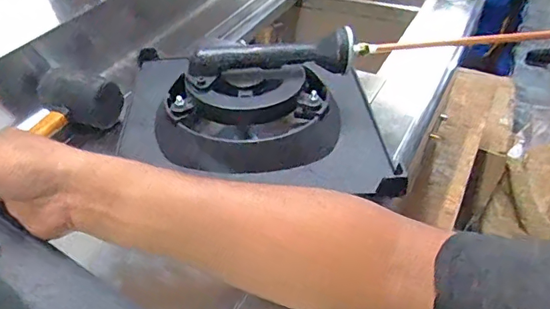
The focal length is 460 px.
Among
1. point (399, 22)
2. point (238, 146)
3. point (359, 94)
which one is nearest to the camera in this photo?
point (238, 146)

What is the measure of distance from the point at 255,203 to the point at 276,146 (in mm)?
151

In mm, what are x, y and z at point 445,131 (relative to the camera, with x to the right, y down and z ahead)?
(359, -46, 1063)

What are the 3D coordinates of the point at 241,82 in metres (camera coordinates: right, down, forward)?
(-0.040, -0.078, 0.519)

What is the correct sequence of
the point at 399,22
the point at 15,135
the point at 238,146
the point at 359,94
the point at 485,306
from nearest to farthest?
the point at 485,306 < the point at 15,135 < the point at 238,146 < the point at 359,94 < the point at 399,22

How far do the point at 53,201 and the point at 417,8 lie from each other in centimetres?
80.5

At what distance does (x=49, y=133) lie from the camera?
51.3 centimetres

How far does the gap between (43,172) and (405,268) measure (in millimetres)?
255

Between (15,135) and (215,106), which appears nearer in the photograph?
(15,135)

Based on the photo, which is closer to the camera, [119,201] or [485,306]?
[485,306]

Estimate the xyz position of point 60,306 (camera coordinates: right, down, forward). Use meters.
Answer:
(-0.152, 0.108, 0.306)

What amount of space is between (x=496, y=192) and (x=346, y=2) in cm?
78.4

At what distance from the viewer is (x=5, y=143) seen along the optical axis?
0.303 meters

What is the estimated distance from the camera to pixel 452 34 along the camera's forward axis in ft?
3.282

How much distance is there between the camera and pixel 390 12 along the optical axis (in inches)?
37.59

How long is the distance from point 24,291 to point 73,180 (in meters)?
0.085

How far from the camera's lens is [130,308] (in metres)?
0.332

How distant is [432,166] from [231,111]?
0.611 meters

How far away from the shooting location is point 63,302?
309 millimetres

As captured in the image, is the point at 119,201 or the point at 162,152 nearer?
the point at 119,201

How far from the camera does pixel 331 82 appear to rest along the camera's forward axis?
1.872 feet

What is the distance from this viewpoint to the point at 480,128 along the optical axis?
1083 mm

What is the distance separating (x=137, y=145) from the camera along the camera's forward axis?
51.4 centimetres
